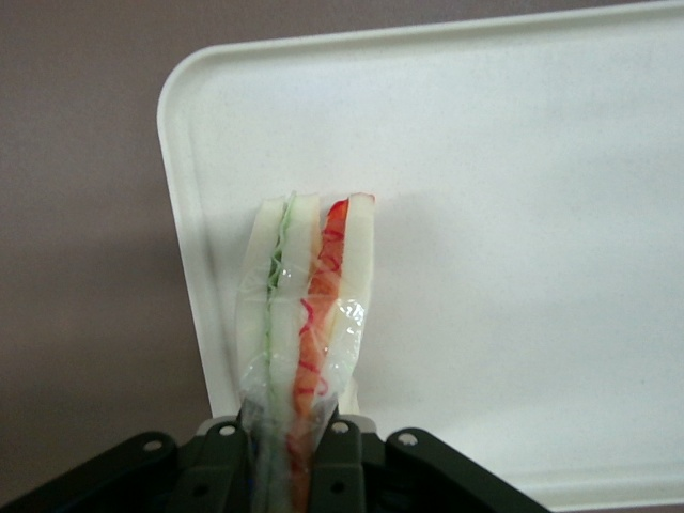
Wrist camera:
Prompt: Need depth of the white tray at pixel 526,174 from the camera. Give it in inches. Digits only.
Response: 8.3

